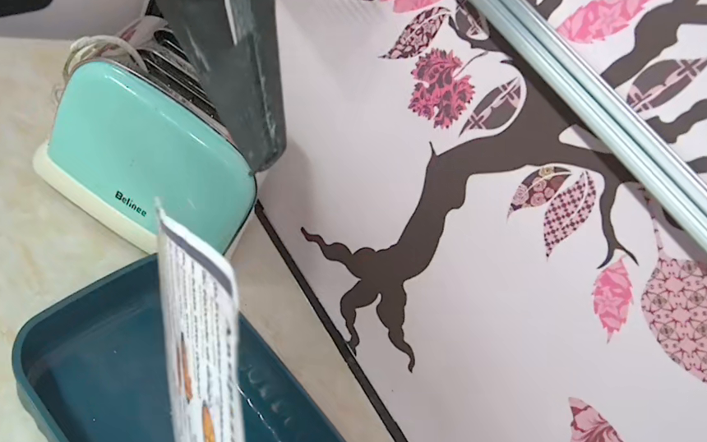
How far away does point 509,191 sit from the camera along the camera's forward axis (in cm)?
67.3

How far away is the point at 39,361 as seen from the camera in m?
0.49

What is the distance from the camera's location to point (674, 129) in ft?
1.89

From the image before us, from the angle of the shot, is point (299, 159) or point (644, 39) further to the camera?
point (299, 159)

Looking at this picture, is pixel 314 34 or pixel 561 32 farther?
pixel 314 34

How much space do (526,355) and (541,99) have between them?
0.26m

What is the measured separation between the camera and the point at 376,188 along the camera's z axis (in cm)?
77.5

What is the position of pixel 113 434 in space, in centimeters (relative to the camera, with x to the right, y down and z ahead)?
(-24.6, 20.3, 51.1)

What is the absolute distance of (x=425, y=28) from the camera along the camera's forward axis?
71.6 cm

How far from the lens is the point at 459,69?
69.5cm

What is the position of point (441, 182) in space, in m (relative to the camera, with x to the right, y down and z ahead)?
(0.098, -0.040, 0.721)

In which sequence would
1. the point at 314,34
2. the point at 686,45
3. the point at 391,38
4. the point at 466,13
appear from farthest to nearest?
the point at 314,34, the point at 391,38, the point at 466,13, the point at 686,45

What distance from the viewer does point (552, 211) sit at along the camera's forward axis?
2.132 ft

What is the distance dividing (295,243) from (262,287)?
0.12m

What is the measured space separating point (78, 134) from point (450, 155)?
44.0 centimetres

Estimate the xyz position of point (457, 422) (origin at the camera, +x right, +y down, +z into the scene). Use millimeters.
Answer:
(128, 245, 734)

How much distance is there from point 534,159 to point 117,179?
0.47 m

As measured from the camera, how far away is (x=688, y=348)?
58.9cm

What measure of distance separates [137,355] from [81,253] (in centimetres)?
14.0

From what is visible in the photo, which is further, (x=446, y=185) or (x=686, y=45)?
(x=446, y=185)

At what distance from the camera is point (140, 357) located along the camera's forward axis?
0.58m

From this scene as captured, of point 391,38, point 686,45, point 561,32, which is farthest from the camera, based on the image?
point 391,38

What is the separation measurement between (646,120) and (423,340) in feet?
1.09
